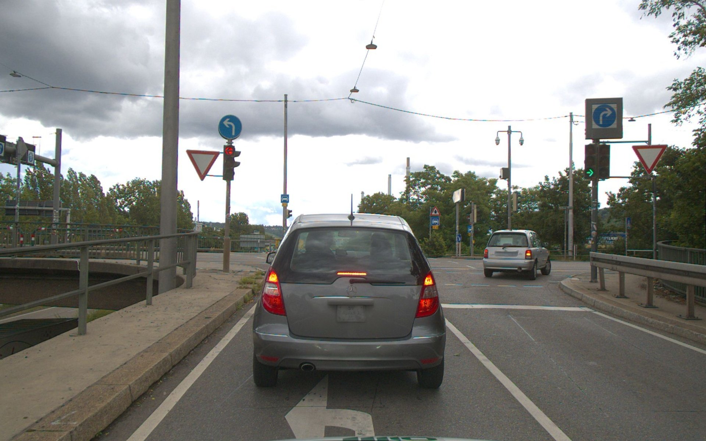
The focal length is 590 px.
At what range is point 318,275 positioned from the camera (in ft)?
16.7

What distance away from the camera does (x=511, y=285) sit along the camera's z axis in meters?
15.4

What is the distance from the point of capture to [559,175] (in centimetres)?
5108

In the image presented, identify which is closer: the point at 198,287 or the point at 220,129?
the point at 198,287

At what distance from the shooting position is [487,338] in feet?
26.0

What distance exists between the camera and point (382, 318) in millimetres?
5013

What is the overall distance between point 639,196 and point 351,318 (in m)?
45.2

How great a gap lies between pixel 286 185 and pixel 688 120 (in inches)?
1209

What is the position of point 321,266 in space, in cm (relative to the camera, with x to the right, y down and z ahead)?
(-33, 42, 527)

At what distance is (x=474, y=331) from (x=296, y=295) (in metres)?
4.15

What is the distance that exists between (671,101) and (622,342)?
15171 millimetres

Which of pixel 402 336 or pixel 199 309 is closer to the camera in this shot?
pixel 402 336

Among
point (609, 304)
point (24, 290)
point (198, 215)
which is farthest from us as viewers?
point (198, 215)

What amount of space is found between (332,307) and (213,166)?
35.2ft

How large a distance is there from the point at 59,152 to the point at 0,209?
47.9 m

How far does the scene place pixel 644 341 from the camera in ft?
26.1

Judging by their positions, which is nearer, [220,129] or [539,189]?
[220,129]

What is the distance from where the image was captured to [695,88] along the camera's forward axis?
1979 cm

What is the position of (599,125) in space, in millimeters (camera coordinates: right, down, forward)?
(6245, -2258, 15429)

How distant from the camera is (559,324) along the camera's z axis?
9.12 m

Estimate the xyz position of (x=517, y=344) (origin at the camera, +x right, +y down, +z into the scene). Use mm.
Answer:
(2029, 1555, 7566)

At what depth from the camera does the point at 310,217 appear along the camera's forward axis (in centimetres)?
548

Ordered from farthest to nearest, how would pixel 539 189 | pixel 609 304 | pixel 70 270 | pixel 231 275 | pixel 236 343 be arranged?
pixel 539 189 > pixel 70 270 > pixel 231 275 > pixel 609 304 > pixel 236 343
